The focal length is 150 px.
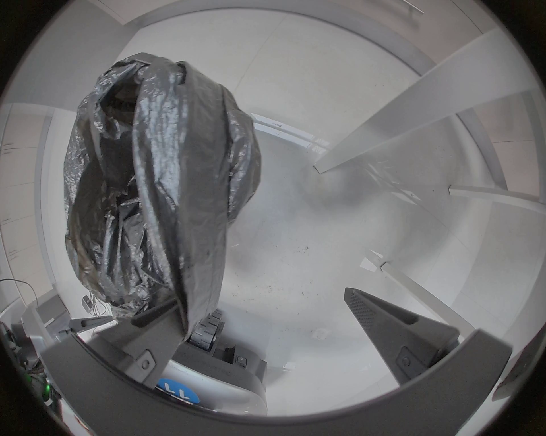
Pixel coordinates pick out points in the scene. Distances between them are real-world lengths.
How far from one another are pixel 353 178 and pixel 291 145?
0.526ft

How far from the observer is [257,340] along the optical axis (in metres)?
0.41

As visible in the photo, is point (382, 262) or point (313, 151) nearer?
point (313, 151)

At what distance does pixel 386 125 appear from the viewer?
8.2 cm

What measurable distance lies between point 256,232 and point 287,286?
0.17m

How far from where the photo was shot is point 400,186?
302mm

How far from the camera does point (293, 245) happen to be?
1.123 feet

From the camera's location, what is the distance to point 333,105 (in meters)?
0.27

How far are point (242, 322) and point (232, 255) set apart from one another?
0.24 metres

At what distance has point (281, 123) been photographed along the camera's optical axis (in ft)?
0.94

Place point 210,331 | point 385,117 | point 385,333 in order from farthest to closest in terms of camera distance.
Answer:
point 210,331 > point 385,117 > point 385,333

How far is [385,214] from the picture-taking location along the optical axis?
31.8 centimetres

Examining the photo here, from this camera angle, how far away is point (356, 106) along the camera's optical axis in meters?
0.27

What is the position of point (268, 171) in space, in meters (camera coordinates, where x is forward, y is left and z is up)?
(0.312, 0.009, 0.102)

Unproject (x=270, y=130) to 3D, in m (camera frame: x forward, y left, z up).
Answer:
(0.293, 0.005, 0.192)

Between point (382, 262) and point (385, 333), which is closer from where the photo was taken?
point (385, 333)

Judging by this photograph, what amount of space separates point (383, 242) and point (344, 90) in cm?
39.9

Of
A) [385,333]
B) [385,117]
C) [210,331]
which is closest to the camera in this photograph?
[385,333]

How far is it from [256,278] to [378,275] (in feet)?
1.14

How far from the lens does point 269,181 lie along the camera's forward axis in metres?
0.32

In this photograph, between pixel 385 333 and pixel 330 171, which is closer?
pixel 385 333

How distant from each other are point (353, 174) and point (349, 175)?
0.01 m

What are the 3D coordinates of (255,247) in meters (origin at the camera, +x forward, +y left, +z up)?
(0.347, 0.040, -0.069)
